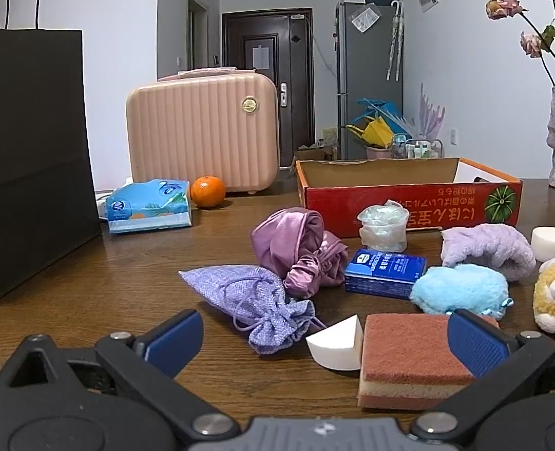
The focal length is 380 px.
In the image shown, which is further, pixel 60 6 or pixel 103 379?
pixel 60 6

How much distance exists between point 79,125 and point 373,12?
3053 mm

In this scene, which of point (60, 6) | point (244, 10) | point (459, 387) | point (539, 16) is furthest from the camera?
point (244, 10)

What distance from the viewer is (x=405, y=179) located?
70.4 centimetres

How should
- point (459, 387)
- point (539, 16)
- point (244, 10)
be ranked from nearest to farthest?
point (459, 387) < point (539, 16) < point (244, 10)

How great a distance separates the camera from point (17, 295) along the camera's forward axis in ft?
1.265

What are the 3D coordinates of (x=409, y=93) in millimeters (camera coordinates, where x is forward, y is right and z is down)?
(2833, 1046, -1067)

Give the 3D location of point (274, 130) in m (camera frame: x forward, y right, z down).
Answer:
(0.722, -0.008, -0.181)

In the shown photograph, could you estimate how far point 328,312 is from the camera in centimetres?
33.7

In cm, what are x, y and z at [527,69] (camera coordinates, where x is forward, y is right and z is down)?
(112.8, 91.9, -59.3)

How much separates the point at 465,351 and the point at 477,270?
22.2cm

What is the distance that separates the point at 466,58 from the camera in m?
1.682

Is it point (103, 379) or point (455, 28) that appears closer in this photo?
point (103, 379)

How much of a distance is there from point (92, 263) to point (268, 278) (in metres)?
0.286

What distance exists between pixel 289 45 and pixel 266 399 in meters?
4.981

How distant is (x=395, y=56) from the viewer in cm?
294.9

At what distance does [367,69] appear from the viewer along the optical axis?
3009mm

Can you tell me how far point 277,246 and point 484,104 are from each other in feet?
5.428

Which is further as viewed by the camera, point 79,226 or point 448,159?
point 448,159

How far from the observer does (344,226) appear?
1.643ft

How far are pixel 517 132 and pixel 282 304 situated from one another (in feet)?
4.645

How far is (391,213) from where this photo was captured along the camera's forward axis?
1.403 feet

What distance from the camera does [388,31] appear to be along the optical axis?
287.8 centimetres
